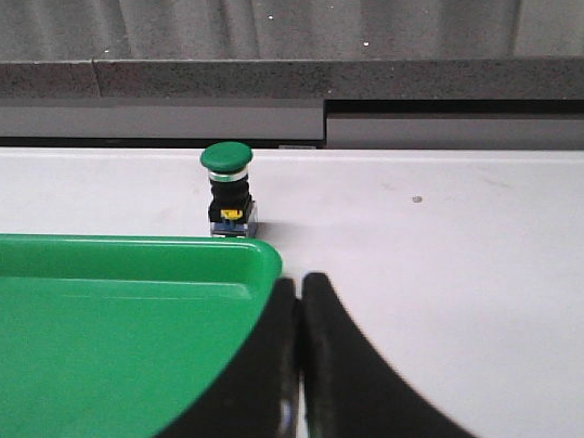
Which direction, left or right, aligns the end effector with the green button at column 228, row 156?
left
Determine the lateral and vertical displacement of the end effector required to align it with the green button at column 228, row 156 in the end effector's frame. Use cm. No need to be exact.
left: 5 centimeters and down: 5 centimeters
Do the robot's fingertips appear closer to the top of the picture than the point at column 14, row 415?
yes
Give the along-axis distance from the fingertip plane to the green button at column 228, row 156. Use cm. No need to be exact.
27 centimeters
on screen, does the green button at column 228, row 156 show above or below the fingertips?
above
